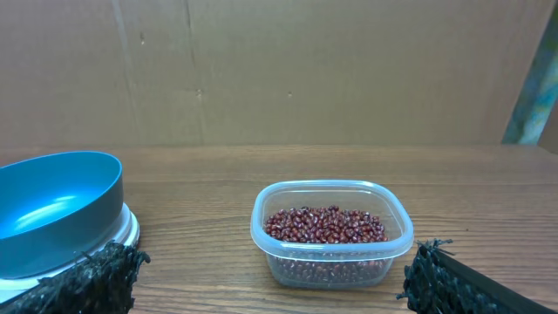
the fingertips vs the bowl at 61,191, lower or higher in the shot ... lower
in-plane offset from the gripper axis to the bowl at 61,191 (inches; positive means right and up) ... -11.1, -4.9
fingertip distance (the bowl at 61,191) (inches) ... 15.4
